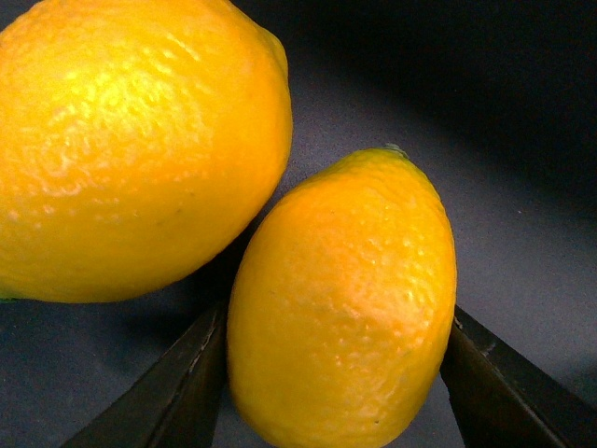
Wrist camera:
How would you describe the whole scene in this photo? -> Two shiny, rounded, yellow-orange objects that look like fruit are seen close up against a dark surface. One is partly cut off at the upper left, and the other sits near the centre, by the dark gripper fingers at the bottom edge.
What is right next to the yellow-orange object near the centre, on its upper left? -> Another yellow-orange rounded object
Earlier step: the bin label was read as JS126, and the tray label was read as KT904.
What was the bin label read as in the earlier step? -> The bin label was read as JS126.
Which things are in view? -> Two yellow-orange fruit-like objects, dark gripper fingers, a dark surface
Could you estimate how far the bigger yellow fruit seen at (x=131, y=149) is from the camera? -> 6.0 centimetres
